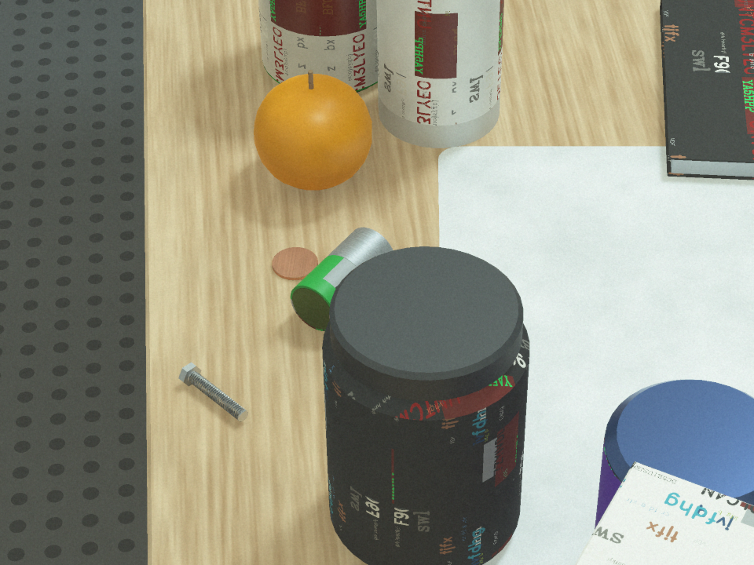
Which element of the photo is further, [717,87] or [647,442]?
[717,87]

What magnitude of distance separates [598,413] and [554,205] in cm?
14.5

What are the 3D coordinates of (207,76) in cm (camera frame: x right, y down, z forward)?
(-9.3, -11.3, 102.5)

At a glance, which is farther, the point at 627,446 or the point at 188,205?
the point at 188,205

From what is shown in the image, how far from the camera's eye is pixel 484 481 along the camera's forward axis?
28.70 inches

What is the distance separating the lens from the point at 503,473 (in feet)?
2.417

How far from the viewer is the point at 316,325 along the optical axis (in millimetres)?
874

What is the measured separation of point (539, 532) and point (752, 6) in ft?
1.298

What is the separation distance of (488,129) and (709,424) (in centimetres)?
35.2

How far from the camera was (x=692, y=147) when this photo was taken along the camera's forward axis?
0.954 meters

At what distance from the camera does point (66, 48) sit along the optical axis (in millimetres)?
2663

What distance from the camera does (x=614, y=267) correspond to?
90.6cm

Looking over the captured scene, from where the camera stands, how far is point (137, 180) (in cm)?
244.2

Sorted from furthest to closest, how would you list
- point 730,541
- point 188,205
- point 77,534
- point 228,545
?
point 77,534 > point 188,205 > point 228,545 > point 730,541

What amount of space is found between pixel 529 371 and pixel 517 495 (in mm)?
102

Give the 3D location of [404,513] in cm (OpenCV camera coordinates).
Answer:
(1.1, 9.1, 73.3)

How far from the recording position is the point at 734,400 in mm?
671
